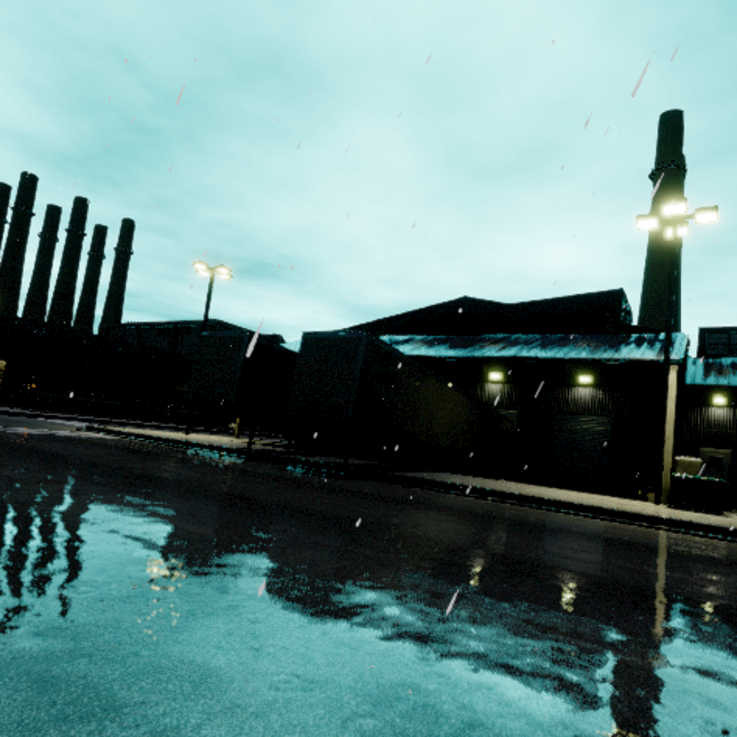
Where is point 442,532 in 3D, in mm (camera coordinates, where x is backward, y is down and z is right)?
(-7741, 2634, 1201)

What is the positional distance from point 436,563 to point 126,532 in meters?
3.51

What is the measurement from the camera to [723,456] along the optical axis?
26706mm

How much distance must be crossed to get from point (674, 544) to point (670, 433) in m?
10.9

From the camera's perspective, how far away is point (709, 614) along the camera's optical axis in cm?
466

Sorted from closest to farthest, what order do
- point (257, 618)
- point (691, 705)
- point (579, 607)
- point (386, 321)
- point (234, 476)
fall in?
point (691, 705) < point (257, 618) < point (579, 607) < point (234, 476) < point (386, 321)

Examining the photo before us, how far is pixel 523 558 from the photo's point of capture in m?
6.39

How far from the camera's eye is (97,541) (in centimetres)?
515

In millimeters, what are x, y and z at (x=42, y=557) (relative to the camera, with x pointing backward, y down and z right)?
(-4463, 1667, -2823)

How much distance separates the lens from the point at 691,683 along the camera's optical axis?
10.1 feet

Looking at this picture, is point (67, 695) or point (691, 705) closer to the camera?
point (67, 695)

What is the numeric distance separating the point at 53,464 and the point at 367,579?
9.29 metres

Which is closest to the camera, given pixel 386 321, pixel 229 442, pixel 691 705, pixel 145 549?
pixel 691 705

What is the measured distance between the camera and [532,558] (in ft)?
21.2

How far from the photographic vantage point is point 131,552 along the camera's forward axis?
4878mm

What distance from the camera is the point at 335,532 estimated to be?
270 inches

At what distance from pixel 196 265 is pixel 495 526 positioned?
25.3 metres

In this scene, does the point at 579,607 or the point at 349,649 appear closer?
the point at 349,649

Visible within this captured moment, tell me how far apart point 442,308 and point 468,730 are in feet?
99.2

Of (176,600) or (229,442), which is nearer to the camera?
(176,600)

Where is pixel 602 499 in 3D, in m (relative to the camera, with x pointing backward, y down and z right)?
(-14.98, 4.16, 7.39)

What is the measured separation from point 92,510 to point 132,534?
143 centimetres

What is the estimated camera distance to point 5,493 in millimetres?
7211
